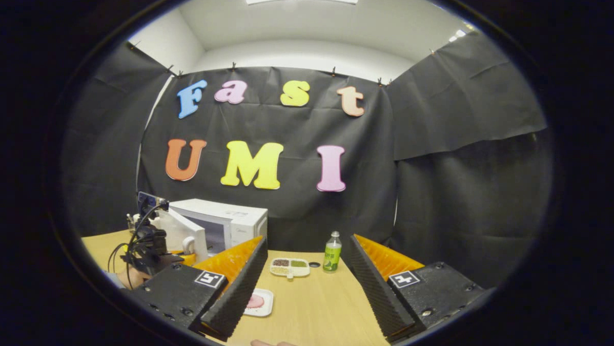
Input: Estimate the distance from the camera to the spot at pixel x=299, y=91. Give it in centimeters. A rough figure will do.
Output: 105 cm.
Input: Which lies at the greater depth: the spot at pixel x=247, y=143 or the spot at pixel x=354, y=85?
Output: The spot at pixel x=354, y=85.
Input: Camera-to-spot at pixel x=400, y=134 range in centimeters? A rough figure will do.
Output: 104 cm.
Input: Work out which of the spot at pixel x=250, y=198 and the spot at pixel x=377, y=104 is closer to the camera.
Output: The spot at pixel x=250, y=198.
Input: I need to know: is the spot at pixel x=392, y=183 over 70 cm from the camera?
Output: Yep.
Input: Report the point-to-point distance between the spot at pixel x=299, y=91 and the spot at pixel x=392, y=183. Give it in centimeters. A rough figure will do.
Output: 99 cm.
Input: How distant is the spot at pixel x=250, y=198 from the spot at pixel x=377, y=104 in centimeters? A rough figure will do.
Output: 119 cm.
